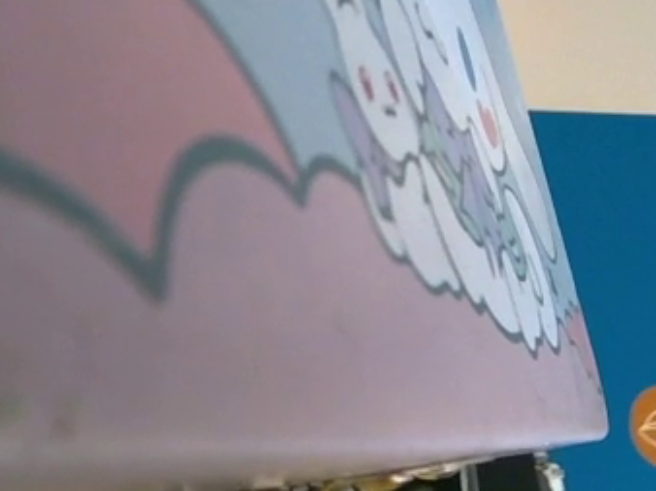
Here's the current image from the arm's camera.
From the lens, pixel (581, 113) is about 0.632 m away.
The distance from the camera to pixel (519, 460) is 0.216 m.
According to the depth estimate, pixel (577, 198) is 0.619 m from the camera.
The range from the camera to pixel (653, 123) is 0.620 m.
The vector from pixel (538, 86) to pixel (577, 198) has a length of 0.096 m.
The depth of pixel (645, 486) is 0.568 m.
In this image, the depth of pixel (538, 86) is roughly 0.643 m.
